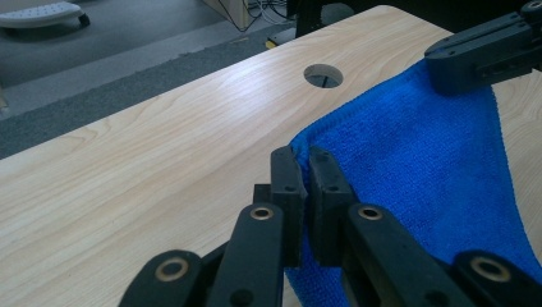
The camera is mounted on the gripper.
Checking: how far is point (256, 236) from my camera right now (inches)? Number only.
=> 2.4
What's the camera depth reading for point (100, 160) (inches)? Number only.
=> 9.8
What's the distance to the blue cloth at (422, 154) from the camera position (inches)? Number only.
=> 5.1
Can you tell how far point (78, 238) is from the camera (inches)? Number only.
=> 8.1
please estimate depth for point (480, 150)
I need it in inches. Number only.
=> 6.0
Is it more than 100 inches from the camera to point (219, 60)?
=> no
